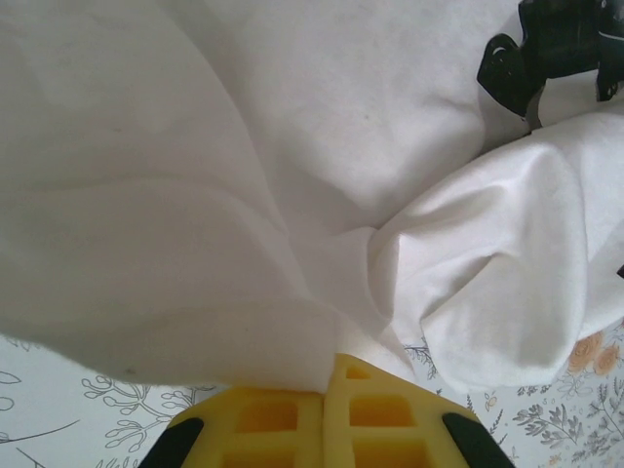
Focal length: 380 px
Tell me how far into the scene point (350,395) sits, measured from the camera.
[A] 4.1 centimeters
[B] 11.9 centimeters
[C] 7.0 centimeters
C
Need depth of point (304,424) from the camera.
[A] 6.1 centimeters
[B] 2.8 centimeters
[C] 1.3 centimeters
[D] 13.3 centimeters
A
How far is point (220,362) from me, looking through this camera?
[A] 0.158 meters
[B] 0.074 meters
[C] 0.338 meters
B
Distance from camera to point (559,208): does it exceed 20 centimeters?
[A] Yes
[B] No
B
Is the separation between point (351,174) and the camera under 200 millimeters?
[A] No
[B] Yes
B
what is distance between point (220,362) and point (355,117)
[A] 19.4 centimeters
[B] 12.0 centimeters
B
